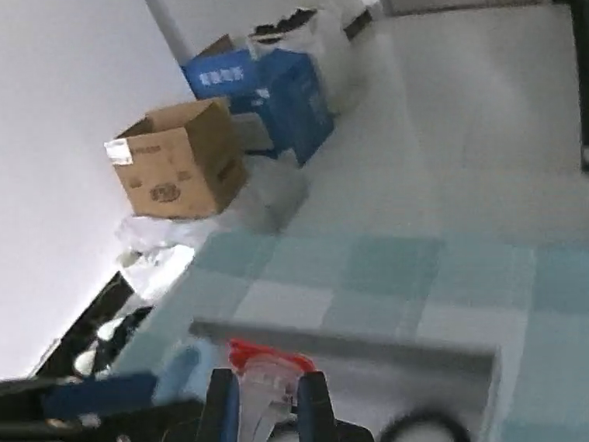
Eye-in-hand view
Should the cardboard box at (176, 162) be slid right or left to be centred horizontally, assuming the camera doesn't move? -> Right.
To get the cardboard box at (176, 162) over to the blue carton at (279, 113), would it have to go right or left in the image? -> Right.
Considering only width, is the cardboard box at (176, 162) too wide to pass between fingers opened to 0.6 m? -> No.
